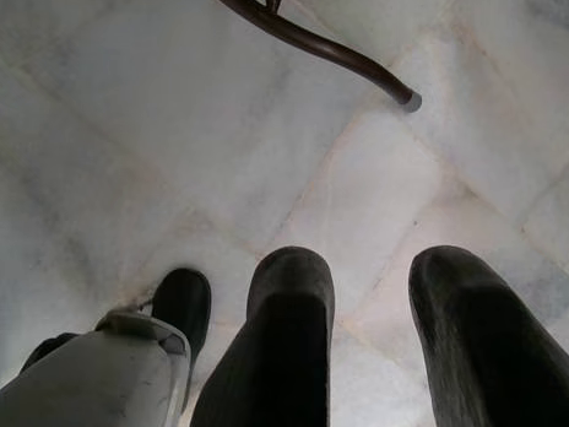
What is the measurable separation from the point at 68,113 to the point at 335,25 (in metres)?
0.359

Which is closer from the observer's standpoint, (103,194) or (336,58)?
(336,58)

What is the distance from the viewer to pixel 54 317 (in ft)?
2.077

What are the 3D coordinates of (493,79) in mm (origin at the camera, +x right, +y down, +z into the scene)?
(287, -185, 676)

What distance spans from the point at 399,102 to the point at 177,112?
28.3cm

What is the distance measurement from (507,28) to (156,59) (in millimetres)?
473

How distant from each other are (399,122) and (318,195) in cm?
14.8

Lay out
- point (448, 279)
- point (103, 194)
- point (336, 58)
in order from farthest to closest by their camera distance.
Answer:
point (103, 194) > point (336, 58) > point (448, 279)

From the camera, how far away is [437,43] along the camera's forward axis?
672 mm

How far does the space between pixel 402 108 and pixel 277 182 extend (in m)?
0.196

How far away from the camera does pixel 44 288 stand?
2.078 feet

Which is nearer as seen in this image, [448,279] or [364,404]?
[448,279]

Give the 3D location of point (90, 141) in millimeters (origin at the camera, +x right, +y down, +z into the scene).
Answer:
(-242, -89, 641)

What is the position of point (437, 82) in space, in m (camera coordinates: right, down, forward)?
(0.207, -0.177, 0.671)

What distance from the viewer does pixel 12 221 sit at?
63.4 centimetres

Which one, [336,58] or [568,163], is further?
[568,163]

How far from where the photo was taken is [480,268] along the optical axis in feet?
0.278

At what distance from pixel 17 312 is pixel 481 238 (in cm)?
60.8

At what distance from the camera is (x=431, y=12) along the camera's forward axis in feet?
2.206

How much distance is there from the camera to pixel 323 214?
0.657 meters

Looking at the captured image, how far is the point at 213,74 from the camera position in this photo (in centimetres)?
65.2

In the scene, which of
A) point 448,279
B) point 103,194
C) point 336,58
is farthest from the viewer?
point 103,194

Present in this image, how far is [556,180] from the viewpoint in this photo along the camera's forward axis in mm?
679
